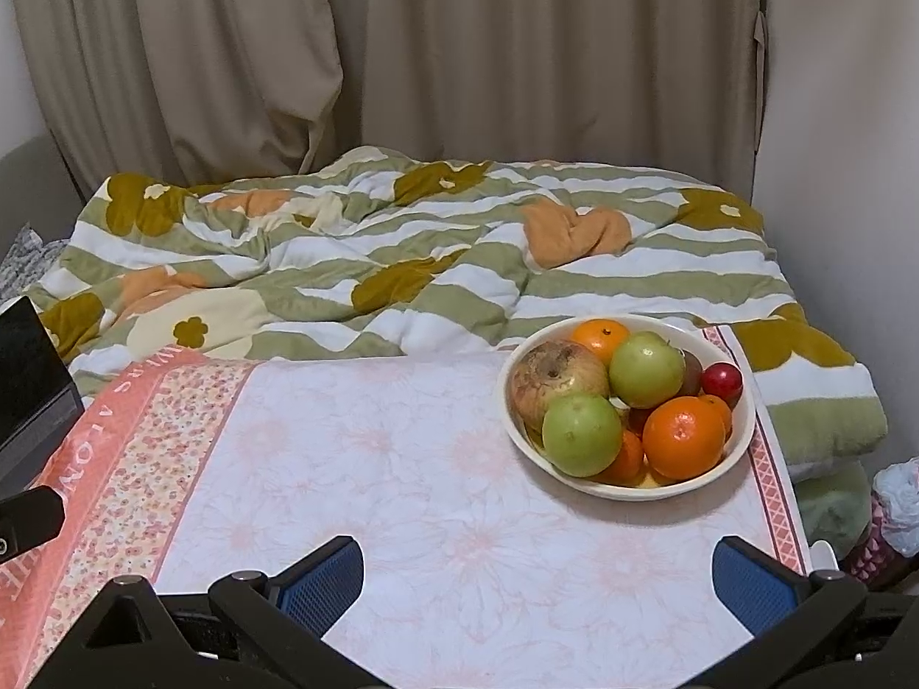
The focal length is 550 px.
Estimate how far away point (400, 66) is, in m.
1.22
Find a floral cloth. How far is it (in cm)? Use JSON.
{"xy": [378, 458], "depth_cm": 41.3}
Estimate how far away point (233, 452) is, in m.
0.42
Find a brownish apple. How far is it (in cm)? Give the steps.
Pixel: (558, 381)
Endpoints: (510, 412), (595, 354)
Size in the image = √((595 − 510)² + (412 − 354)²) = 103 px
Real size ≈ 7.4 cm
Distance = focal length × real size ÷ size in the image = 550 × 7.4 ÷ 103 = 39.5 cm
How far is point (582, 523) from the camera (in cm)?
37.1
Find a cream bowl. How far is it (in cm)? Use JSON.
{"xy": [736, 454], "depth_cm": 36.7}
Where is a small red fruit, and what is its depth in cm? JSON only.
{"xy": [721, 381], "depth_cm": 41.0}
